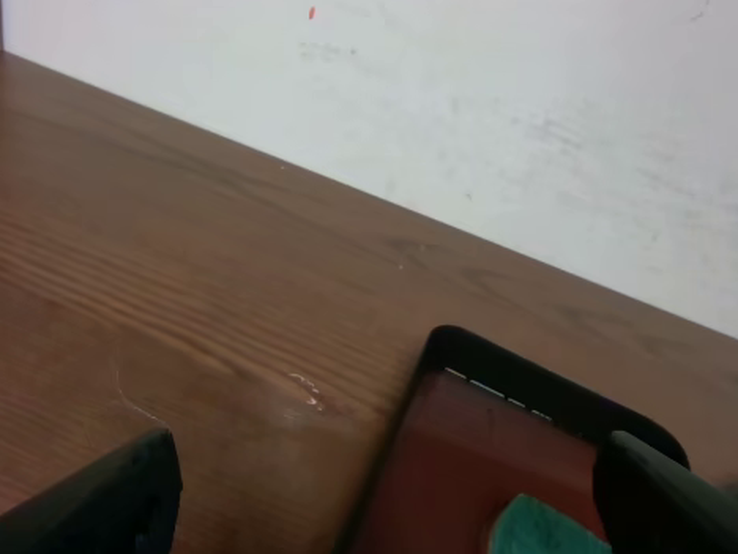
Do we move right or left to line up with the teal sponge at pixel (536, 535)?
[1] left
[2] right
2
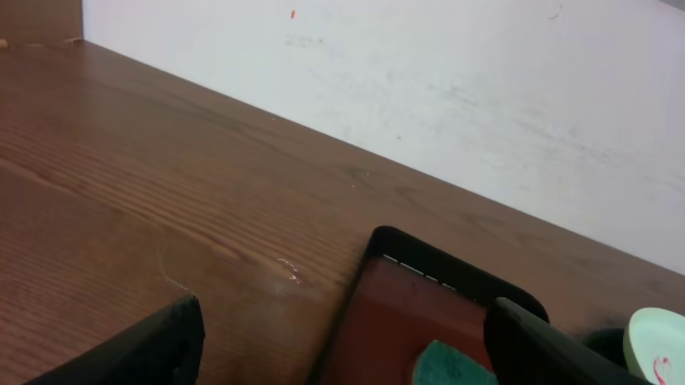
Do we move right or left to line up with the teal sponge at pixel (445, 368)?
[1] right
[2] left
1
